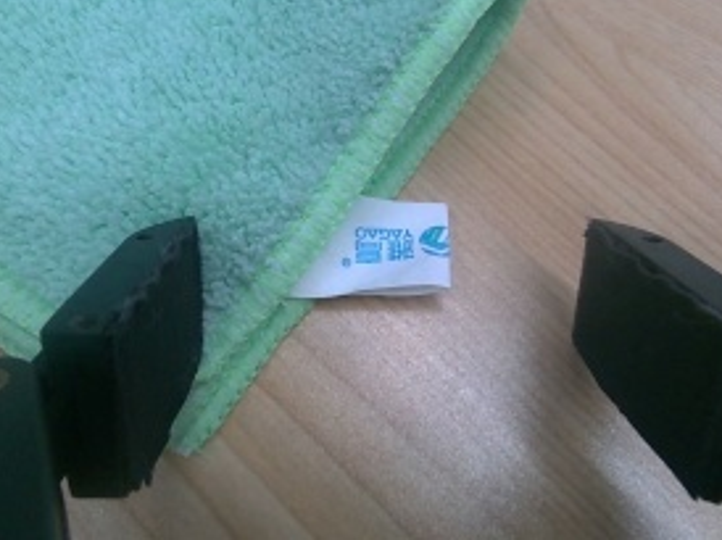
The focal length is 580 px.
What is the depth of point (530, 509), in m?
0.094
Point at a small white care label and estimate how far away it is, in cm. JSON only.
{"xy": [386, 254], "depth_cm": 10.9}
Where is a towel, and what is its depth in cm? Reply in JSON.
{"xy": [77, 72], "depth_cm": 10.3}
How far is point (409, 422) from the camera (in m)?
0.100
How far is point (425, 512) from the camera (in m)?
0.094
